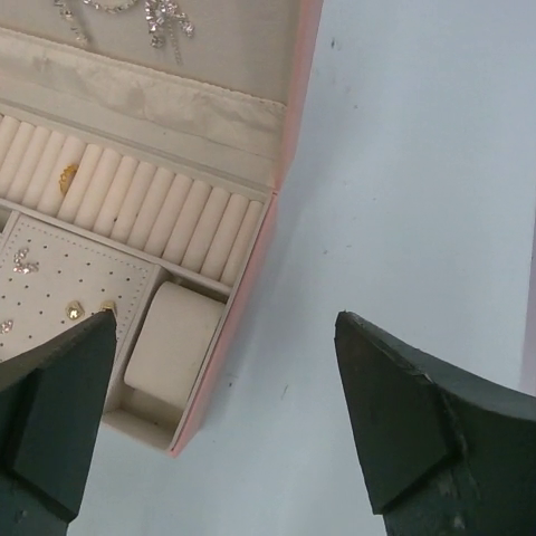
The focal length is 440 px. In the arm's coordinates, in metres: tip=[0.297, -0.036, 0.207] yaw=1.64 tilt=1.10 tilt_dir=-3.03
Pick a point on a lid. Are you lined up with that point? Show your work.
Lid: at (235, 88)
Spot straight below the gripper: (250, 346)
Offset right in the image: about 0.000 m
Offset up in the image: about 0.128 m
Image right, in the arm's axes = (cos(yaw), sin(yaw)) = (cos(1.64), sin(1.64)) = (-0.069, 0.998)
Image up, in the arm's axes = (-sin(yaw), cos(yaw)) = (-0.998, -0.069)
Move = offset right * image right + offset up * image up = 0.000 * (-0.069, 0.998) + 0.128 * (-0.998, -0.069) = (-0.128, -0.009) m
Target = tip + move = (0.297, -0.036) + (-0.128, -0.009) = (0.169, -0.045) m
Distance to move = sqrt((-0.128)^2 + (-0.009)^2) = 0.128 m
Lined up (within 0.02 m)? 0.128 >= 0.02, so no
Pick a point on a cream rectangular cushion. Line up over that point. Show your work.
Cream rectangular cushion: at (182, 318)
Spot straight below the gripper: (250, 346)
Offset right in the image: about -0.037 m
Offset up in the image: about 0.014 m
Image right, in the arm's axes = (cos(yaw), sin(yaw)) = (cos(1.64), sin(1.64)) = (-0.069, 0.998)
Image up, in the arm's axes = (-sin(yaw), cos(yaw)) = (-0.998, -0.069)
Move = offset right * image right + offset up * image up = -0.037 * (-0.069, 0.998) + 0.014 * (-0.998, -0.069) = (-0.011, -0.038) m
Target = tip + move = (0.297, -0.036) + (-0.011, -0.038) = (0.286, -0.074) m
Distance to move = sqrt((-0.011)^2 + (-0.038)^2) = 0.040 m
Lined up to begin with (within 0.02 m)? 0.040 >= 0.02, so no
